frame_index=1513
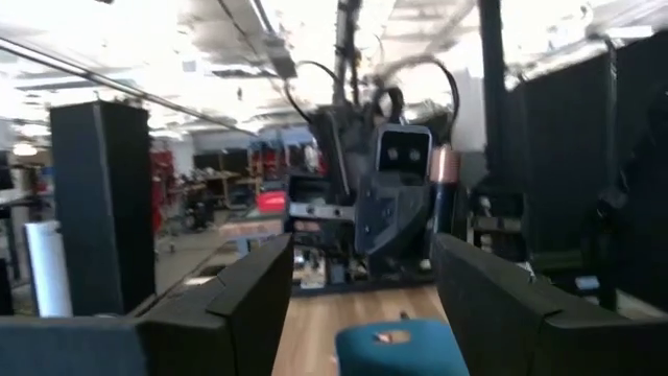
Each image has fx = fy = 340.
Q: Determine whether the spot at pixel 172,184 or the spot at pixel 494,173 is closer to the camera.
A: spot at pixel 494,173
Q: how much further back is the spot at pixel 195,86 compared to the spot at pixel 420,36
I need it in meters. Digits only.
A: 0.76
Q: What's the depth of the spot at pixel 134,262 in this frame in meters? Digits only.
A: 2.87
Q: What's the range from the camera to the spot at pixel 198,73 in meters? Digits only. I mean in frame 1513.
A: 4.92
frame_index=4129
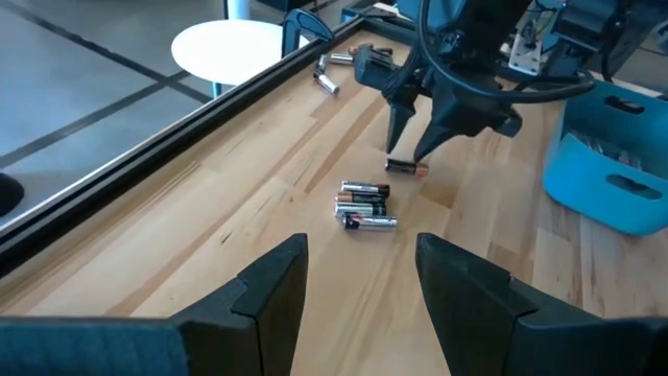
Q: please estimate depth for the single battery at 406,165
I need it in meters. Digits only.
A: 0.38
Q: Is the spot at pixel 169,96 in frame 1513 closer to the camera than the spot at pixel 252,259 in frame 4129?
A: no
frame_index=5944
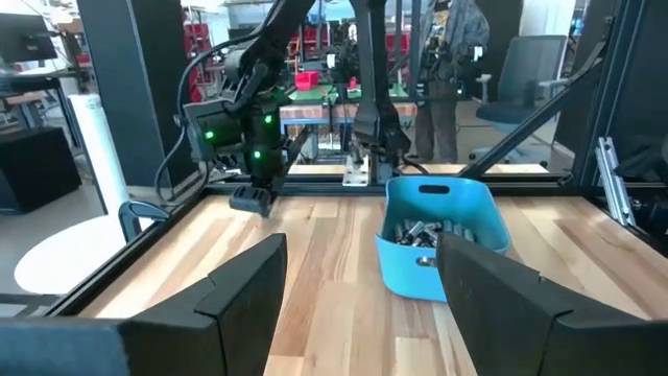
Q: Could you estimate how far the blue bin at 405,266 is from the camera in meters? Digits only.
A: 0.36
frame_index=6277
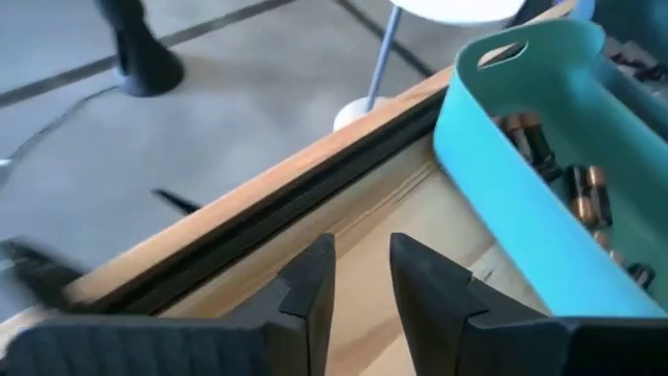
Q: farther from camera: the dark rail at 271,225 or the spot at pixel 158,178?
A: spot at pixel 158,178
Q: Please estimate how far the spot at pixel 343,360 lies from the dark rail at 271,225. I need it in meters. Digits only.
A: 0.09
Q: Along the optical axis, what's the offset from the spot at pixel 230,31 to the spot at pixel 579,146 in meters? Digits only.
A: -1.34
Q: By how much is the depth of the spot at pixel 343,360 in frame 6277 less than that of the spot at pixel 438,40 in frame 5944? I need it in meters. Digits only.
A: 1.67
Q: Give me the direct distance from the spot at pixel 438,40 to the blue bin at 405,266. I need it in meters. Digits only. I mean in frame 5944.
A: 1.82
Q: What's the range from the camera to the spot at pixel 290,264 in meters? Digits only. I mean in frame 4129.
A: 0.08
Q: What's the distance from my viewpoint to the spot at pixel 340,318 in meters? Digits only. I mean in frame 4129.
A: 0.26
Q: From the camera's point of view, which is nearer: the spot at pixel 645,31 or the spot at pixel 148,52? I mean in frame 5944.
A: spot at pixel 645,31
